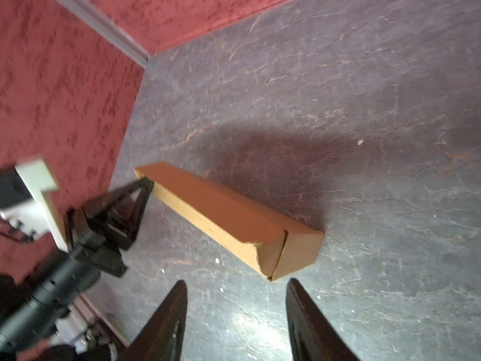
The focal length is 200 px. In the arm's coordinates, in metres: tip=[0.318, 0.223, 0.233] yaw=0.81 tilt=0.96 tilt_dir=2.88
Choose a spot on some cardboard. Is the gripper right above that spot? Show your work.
Cardboard: pixel (270, 241)
Spot straight below the gripper: (326, 264)
Gap right in the image ≈ -0.002 m
Gap up in the image ≈ 0.023 m
Image right, in the arm's axes = (cos(yaw), sin(yaw)) = (cos(0.81), sin(0.81)) = (0.689, 0.724)
Image up, in the arm's axes = (-sin(yaw), cos(yaw)) = (-0.724, 0.689)
Move = gap right × image right + gap up × image up = -0.002 × (0.689, 0.724) + 0.023 × (-0.724, 0.689) = (-0.018, 0.014) m
Goal = tip + move = (0.318, 0.223) + (-0.018, 0.014) = (0.300, 0.237) m
Distance to move = √((-0.018)² + 0.014²) = 0.023 m
Lined up (within 0.02 m)? 0.023 ≥ 0.02, so no
